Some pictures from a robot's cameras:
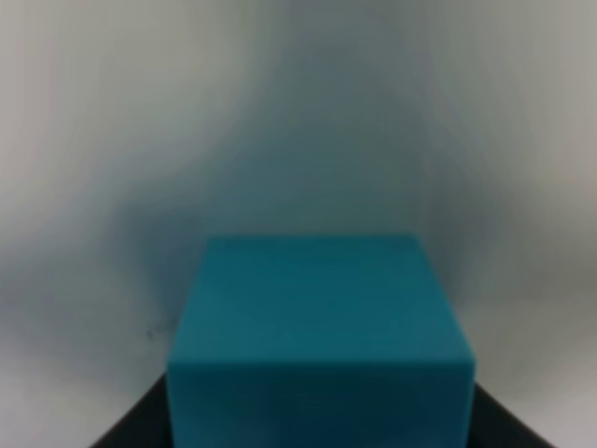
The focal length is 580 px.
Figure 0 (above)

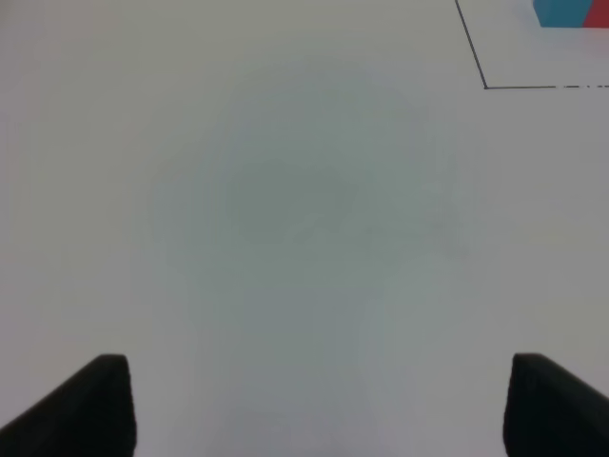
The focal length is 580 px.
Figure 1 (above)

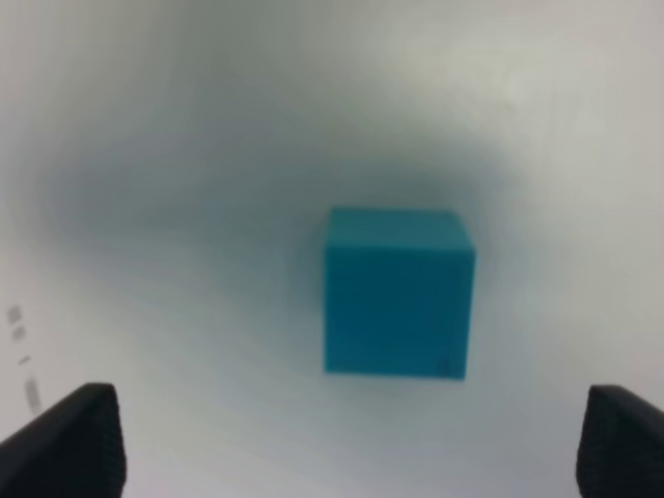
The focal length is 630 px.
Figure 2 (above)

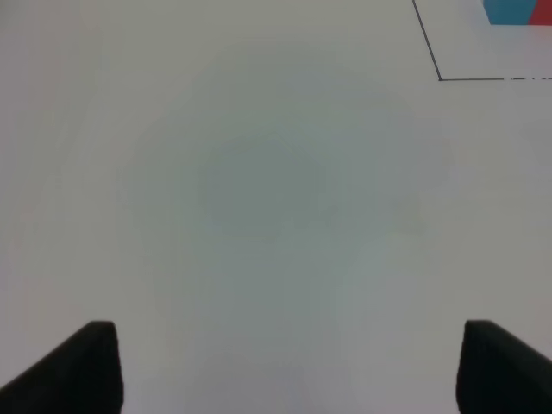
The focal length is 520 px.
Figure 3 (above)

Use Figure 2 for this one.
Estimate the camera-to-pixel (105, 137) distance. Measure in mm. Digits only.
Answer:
201
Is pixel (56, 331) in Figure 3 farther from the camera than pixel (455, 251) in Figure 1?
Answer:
nope
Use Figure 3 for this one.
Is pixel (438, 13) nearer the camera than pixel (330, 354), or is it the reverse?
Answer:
pixel (330, 354)
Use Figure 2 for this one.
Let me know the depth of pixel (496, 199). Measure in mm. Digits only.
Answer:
207
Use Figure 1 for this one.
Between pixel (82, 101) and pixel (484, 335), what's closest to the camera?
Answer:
pixel (484, 335)
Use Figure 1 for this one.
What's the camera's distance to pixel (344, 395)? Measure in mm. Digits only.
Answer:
355
